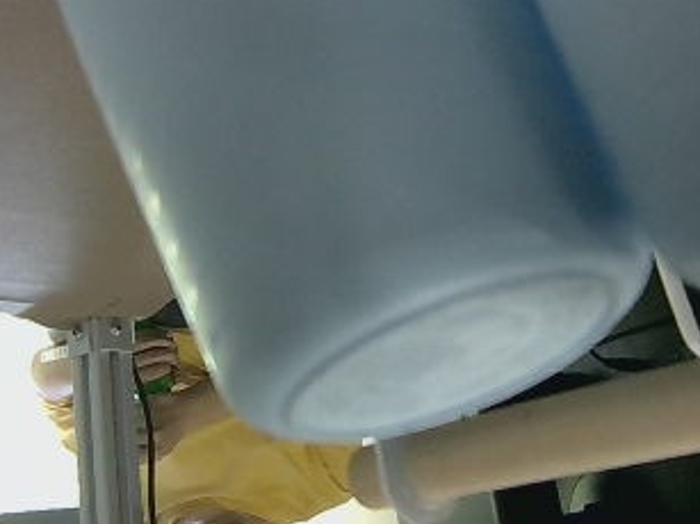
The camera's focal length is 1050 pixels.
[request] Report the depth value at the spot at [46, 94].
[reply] 40.4 cm.
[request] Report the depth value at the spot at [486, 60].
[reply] 10.8 cm.
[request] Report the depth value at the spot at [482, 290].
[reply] 11.1 cm.
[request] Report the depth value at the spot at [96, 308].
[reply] 71.0 cm.
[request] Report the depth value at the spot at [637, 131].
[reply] 9.4 cm.
